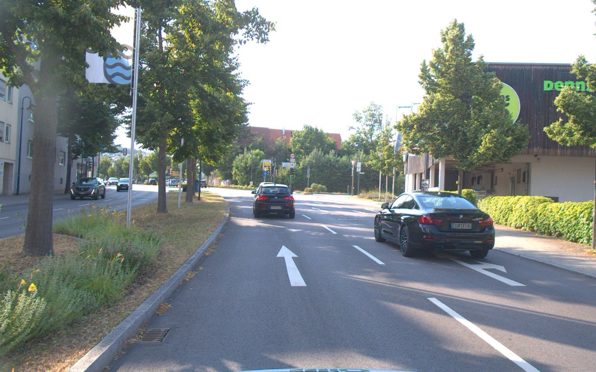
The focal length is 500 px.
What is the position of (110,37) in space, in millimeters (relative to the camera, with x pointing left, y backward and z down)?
(2652, -6908, -1919)

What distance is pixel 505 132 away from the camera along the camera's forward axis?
77.5 ft

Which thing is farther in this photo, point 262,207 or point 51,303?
point 262,207

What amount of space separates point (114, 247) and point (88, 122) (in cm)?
3762

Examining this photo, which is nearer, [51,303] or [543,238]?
[51,303]

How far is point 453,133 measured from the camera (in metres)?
23.3

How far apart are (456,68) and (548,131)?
10.8 m

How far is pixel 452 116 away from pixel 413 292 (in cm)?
1751

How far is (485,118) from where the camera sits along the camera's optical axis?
2242cm

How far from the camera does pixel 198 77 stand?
715 inches

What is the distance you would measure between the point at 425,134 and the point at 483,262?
52.7ft

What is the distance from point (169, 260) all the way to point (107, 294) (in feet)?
9.45

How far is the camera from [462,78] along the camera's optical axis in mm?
23216

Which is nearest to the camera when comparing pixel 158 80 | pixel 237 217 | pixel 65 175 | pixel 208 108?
pixel 208 108

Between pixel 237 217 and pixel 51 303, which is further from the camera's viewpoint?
pixel 237 217

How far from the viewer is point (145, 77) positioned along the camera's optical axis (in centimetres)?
1692

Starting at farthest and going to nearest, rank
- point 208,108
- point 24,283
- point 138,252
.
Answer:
point 208,108 > point 138,252 > point 24,283

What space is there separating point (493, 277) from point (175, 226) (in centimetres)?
982

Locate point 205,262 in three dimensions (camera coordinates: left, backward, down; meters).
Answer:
(1.89, -9.70, 1.47)

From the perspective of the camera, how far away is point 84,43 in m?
6.51

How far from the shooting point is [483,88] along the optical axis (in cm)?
2369

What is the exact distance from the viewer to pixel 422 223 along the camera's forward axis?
10.0 m

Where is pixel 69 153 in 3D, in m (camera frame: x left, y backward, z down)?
(24.58, -52.71, -2.92)
